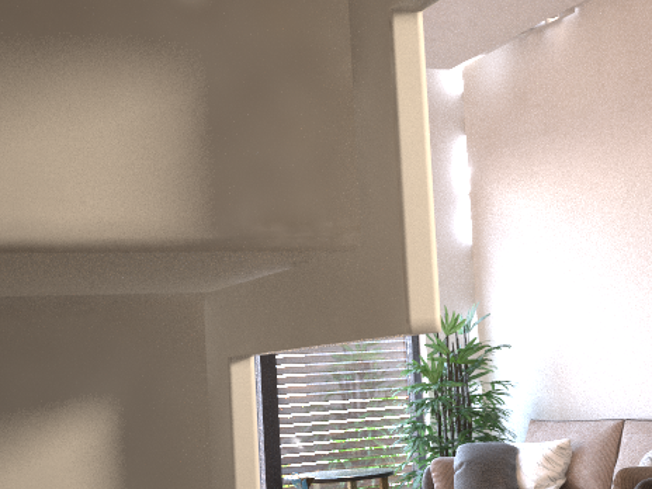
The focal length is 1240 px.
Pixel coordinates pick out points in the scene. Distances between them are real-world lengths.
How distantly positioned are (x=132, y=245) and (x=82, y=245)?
2cm

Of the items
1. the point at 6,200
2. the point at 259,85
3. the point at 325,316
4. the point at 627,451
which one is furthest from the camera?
the point at 627,451

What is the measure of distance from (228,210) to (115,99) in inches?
3.1

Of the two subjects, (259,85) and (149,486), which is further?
(149,486)

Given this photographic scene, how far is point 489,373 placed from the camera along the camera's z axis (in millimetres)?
9037

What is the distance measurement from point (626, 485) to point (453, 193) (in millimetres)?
3845

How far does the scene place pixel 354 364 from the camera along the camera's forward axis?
29.5 ft

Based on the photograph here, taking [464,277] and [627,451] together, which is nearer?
[627,451]

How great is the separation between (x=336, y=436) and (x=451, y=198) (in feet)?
6.38

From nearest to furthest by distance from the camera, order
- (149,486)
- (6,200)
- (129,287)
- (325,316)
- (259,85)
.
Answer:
(6,200)
(259,85)
(325,316)
(129,287)
(149,486)

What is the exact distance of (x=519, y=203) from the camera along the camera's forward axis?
864 cm

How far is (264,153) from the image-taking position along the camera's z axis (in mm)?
671

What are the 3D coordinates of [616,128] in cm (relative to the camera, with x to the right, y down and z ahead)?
(179, -72, 757)

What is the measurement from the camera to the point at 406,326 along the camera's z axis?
64 cm

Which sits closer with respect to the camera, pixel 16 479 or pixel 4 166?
pixel 4 166

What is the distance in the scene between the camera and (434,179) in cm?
922

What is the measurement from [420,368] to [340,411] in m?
0.84

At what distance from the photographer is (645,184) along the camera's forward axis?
7.29 meters

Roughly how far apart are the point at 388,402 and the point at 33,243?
852 cm

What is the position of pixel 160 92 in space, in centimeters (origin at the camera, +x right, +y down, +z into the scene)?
(-8, -8, 65)

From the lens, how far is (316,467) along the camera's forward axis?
878cm

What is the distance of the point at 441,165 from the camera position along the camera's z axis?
30.4 ft

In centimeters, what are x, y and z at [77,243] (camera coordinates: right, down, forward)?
(-12, 0, 63)
